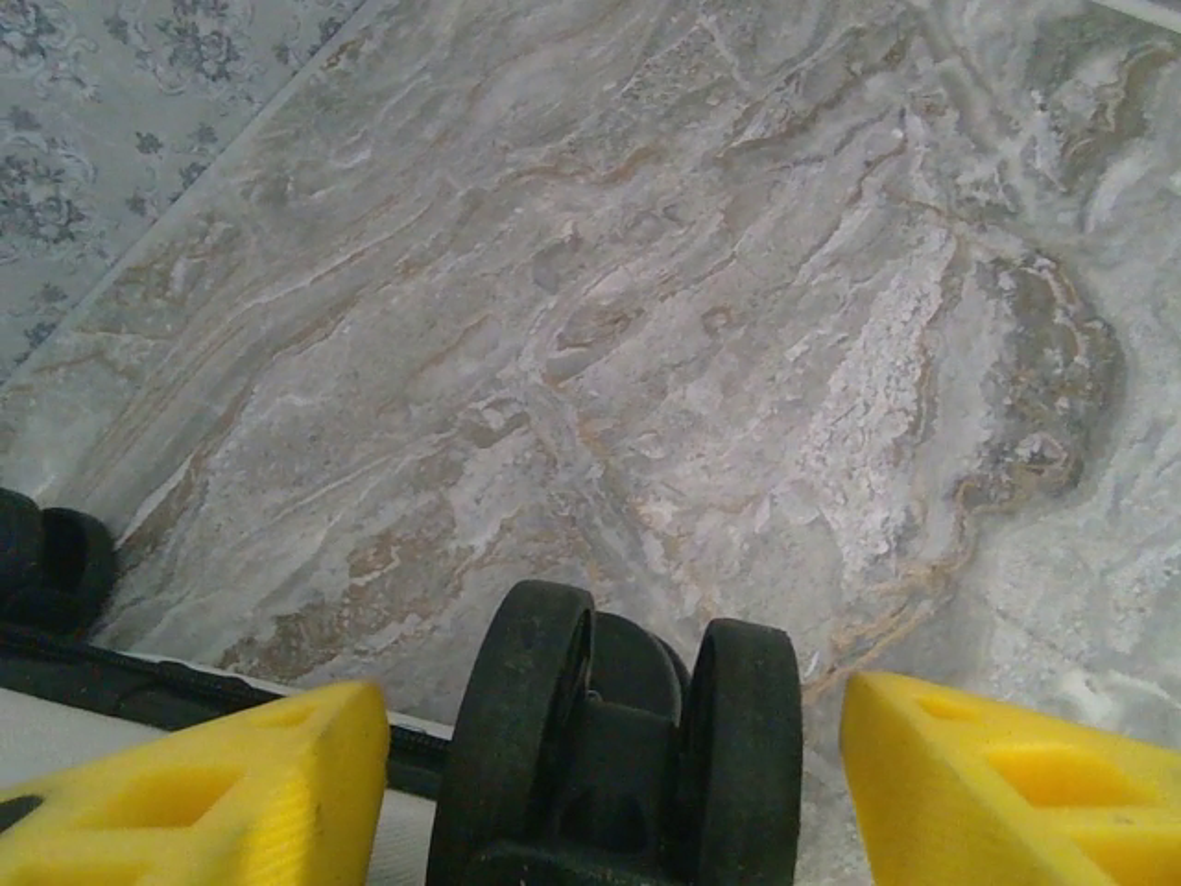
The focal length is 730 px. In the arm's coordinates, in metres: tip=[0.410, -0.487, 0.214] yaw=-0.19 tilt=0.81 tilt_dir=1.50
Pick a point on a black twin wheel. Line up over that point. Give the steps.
Black twin wheel: pixel (526, 722)
Spot straight below the gripper: (609, 716)
Gap right in the picture ≈ -0.008 m
Gap up in the picture ≈ -0.002 m
Picture right, in the arm's axes = (cos(yaw), sin(yaw)) = (cos(-0.19), sin(-0.19)) = (0.982, -0.189)
Picture up, in the arm's axes = (-sin(yaw), cos(yaw)) = (0.189, 0.982)
Move = gap right × picture right + gap up × picture up = -0.008 × (0.982, -0.189) + (-0.002) × (0.189, 0.982) = (-0.008, 0.000) m
New position = tip + move = (0.410, -0.487) + (-0.008, 0.000) = (0.402, -0.487) m
Length of the move = √((-0.008)² + 0.000²) = 0.008 m
Lined up before the move (within 0.02 m)? 0.008 < 0.02, so yes
